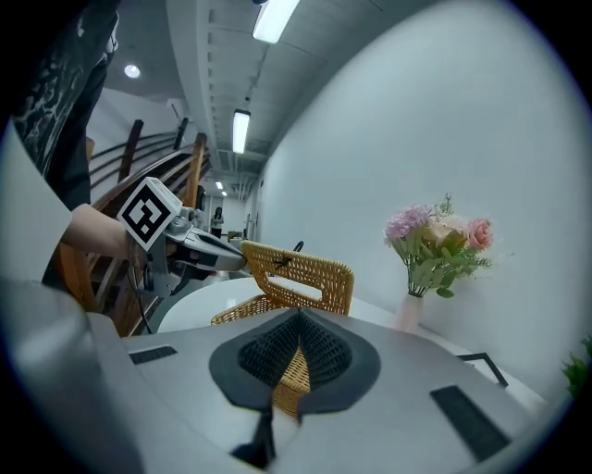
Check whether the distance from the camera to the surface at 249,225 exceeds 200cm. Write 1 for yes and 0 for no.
1
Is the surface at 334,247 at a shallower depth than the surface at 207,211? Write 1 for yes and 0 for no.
1
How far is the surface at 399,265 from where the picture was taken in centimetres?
38.9
